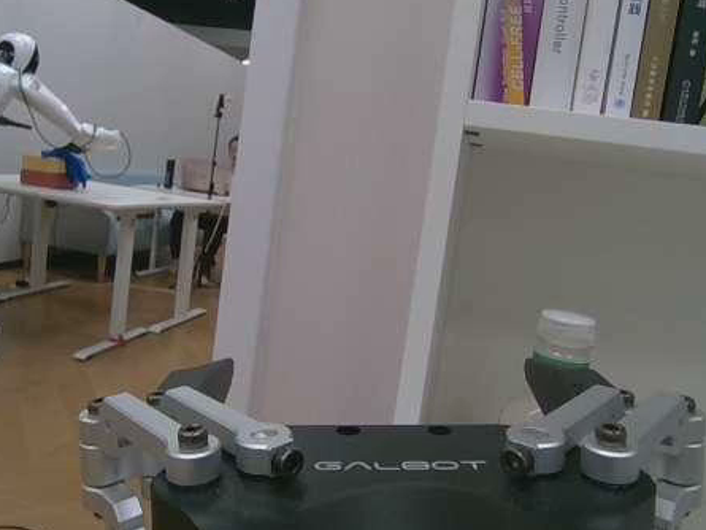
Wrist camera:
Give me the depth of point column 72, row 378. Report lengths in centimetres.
261.8
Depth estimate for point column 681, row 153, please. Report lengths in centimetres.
41.1
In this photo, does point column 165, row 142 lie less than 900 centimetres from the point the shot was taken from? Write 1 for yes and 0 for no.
1
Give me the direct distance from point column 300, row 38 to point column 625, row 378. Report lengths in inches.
19.9
